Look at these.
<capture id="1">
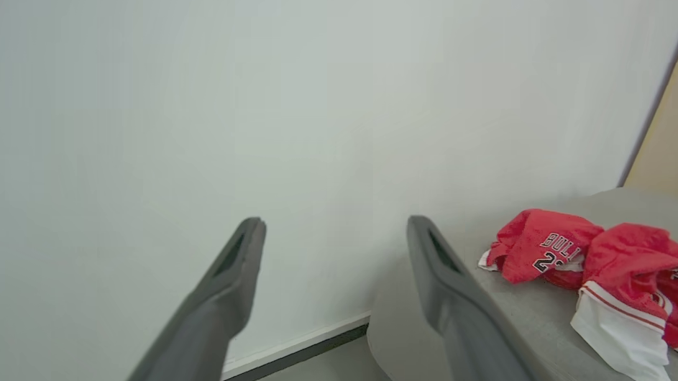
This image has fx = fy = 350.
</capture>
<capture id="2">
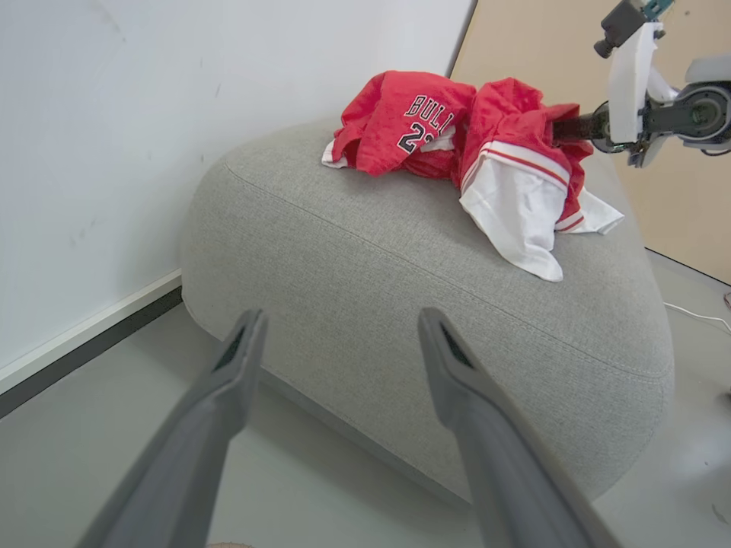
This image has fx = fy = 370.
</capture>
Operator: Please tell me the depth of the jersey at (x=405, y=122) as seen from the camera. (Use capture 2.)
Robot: 38.1 centimetres from the camera.
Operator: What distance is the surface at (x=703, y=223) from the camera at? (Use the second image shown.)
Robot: 135.7 centimetres or so.
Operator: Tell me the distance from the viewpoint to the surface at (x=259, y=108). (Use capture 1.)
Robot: Approximately 50.5 centimetres.
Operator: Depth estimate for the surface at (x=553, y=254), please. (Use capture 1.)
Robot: Somewhere near 49.9 centimetres.
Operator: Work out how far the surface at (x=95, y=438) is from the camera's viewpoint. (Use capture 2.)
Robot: Its depth is about 43.0 centimetres.
